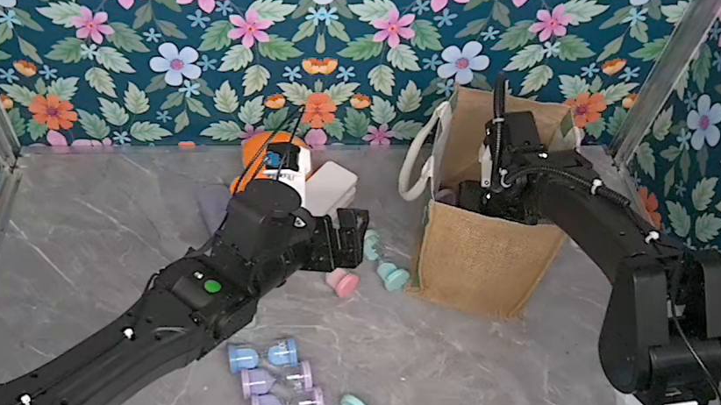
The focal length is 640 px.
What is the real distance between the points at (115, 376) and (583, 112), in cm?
103.8
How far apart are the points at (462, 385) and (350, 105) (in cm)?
53.5
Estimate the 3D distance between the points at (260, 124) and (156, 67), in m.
0.223
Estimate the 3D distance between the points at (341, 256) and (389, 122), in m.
0.569
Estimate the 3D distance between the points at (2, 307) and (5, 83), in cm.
40.6
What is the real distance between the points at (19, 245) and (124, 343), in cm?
66.2
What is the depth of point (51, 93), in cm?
116.0
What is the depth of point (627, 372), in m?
0.572
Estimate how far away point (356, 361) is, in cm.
95.8
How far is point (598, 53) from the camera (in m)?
1.108
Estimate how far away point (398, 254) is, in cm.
107.6
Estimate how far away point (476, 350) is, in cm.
97.2
